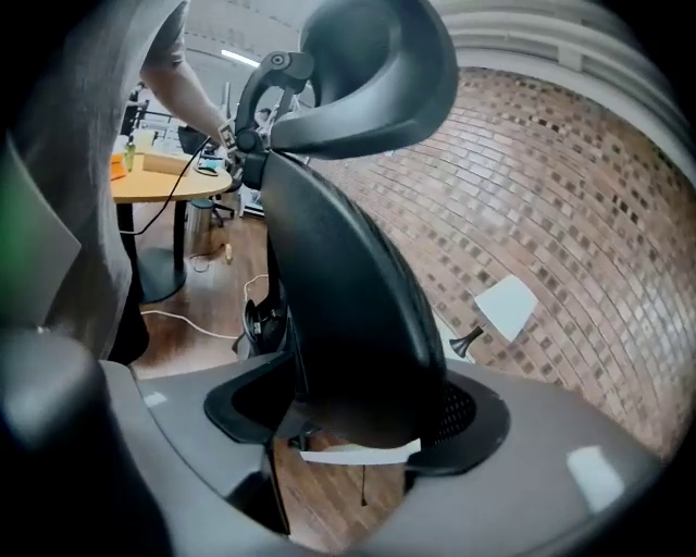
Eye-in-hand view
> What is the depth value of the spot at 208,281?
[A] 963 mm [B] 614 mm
A
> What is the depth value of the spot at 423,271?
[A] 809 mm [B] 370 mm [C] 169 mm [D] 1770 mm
A
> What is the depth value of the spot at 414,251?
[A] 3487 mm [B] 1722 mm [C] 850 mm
C
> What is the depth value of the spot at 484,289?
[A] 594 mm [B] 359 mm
A
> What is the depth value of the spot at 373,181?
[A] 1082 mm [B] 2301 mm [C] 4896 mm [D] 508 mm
A
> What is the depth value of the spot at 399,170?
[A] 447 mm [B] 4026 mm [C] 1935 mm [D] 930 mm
D
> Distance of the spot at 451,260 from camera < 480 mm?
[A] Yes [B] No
B
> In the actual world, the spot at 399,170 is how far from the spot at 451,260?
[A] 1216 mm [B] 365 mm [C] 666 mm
C
